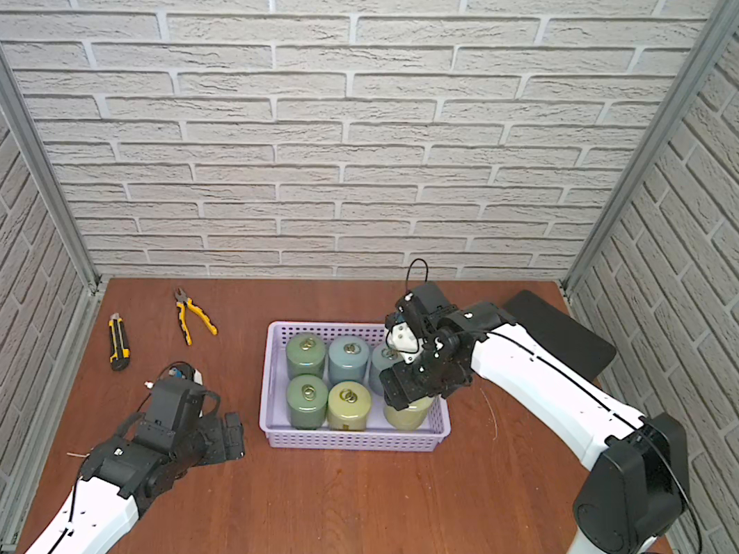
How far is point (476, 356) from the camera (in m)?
0.599
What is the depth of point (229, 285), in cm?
122.3
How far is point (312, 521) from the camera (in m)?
0.873
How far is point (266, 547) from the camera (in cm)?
84.2
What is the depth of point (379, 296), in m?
1.211
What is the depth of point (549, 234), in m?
1.165
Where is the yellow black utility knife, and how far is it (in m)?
(120, 355), 1.068 m
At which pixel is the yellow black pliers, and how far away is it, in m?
(184, 302), 1.164 m
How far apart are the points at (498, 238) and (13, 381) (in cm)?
106.9
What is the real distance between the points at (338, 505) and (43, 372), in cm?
66.6
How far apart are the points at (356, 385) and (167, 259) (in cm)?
58.7
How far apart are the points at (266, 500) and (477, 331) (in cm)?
50.1
